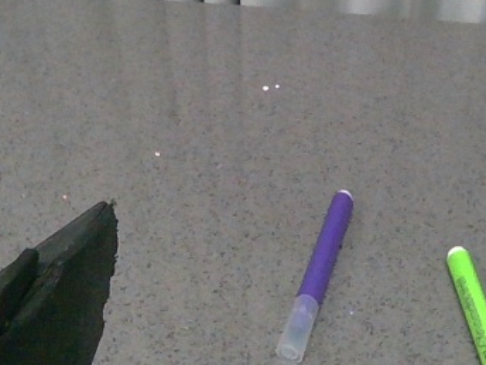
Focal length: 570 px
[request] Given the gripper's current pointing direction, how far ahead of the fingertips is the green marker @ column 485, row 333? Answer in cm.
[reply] 13.6 cm
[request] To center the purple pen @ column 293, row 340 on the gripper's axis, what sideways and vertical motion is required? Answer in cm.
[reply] left by 0.9 cm; down by 20.8 cm
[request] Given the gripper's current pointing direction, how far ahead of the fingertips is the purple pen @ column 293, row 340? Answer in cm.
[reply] 13.5 cm
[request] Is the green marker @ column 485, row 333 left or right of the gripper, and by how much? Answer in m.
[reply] right by 0.101 m
